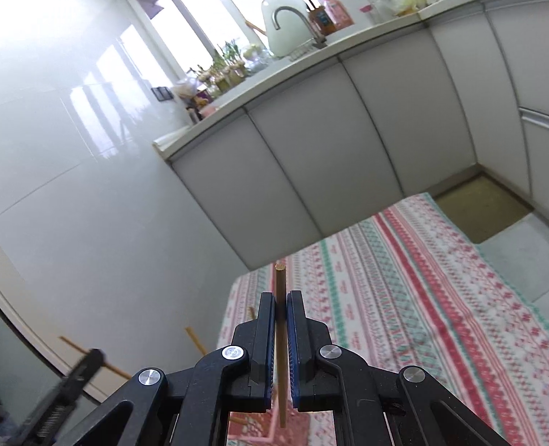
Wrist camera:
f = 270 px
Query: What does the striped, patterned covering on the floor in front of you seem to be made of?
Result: It seems to be made of fabric.
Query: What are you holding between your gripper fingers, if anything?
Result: A thin wooden stick
Query: Give me the direct distance from point (133,261) to the pink holder at (294,430). Answer in centimeters.
Result: 61.9 cm
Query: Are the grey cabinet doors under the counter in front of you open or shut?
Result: Shut
Query: what is distance of point (404,27) to the camera
Answer in centimeters.
Result: 69.8 cm
Query: Of the two, point (233,95) and the pink holder at (294,430), which is closest to the camera?
Result: The pink holder at (294,430)
